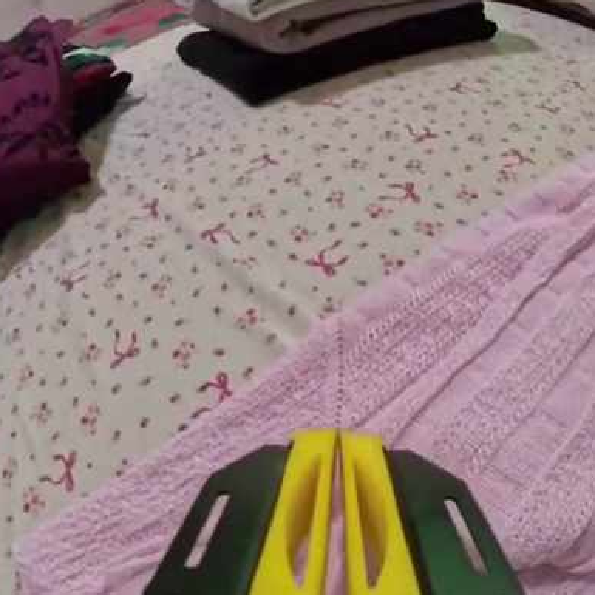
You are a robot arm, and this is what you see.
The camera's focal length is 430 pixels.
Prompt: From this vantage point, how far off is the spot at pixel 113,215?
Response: It's about 44.0 centimeters away.

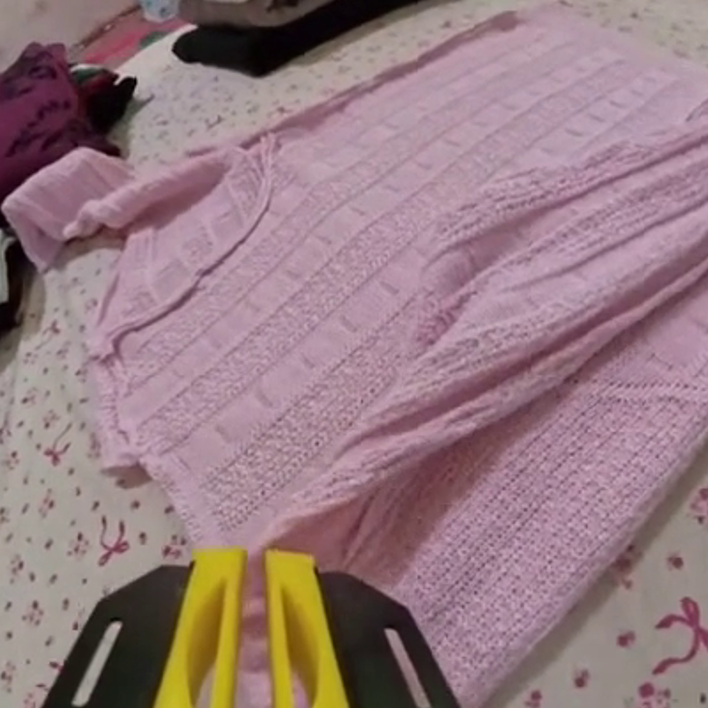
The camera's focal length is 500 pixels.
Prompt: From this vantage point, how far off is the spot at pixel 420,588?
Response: It's about 20.2 centimeters away.

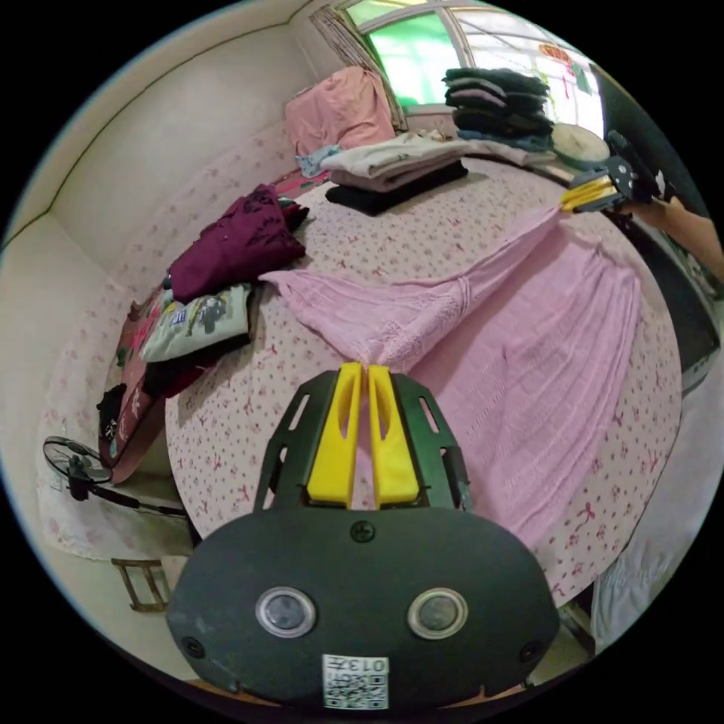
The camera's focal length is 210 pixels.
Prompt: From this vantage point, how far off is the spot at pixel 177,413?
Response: It's about 33.1 centimeters away.

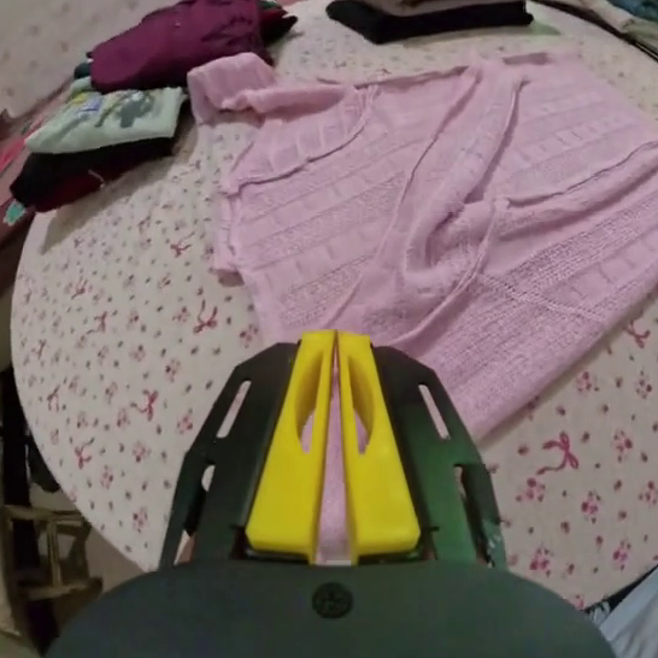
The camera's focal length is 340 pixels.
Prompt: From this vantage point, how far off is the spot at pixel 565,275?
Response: It's about 24.0 centimeters away.

